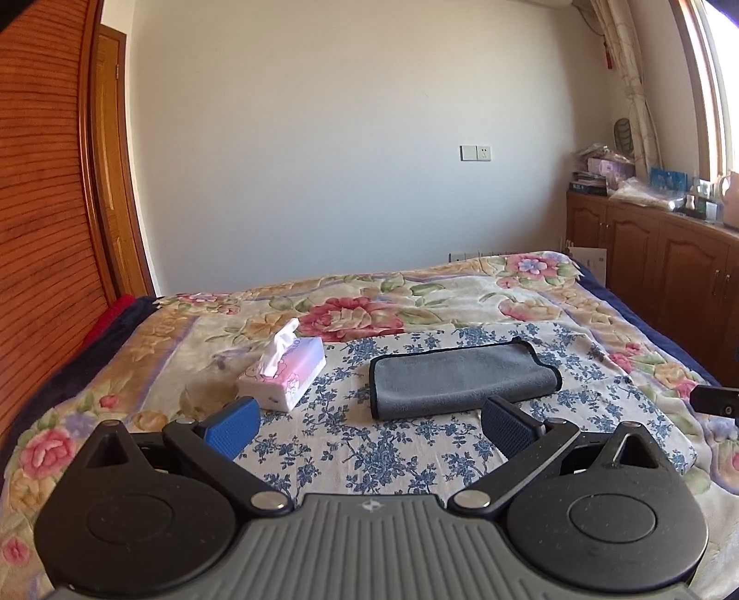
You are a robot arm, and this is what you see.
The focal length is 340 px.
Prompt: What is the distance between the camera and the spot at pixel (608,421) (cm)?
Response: Roughly 35.4cm

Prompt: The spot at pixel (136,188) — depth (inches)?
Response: Roughly 54.4in

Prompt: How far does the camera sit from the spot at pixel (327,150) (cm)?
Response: Roughly 143.1cm

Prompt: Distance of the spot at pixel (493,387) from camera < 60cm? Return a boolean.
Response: True

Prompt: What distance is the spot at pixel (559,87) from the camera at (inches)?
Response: Roughly 51.1in

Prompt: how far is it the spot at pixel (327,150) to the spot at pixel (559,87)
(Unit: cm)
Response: Roughly 127.3cm

